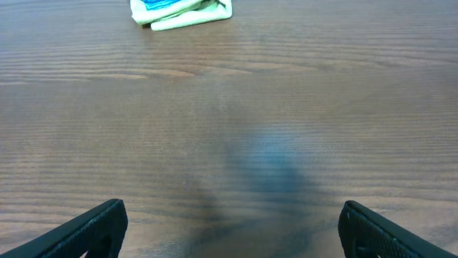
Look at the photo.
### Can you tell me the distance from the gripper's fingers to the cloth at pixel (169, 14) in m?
0.347

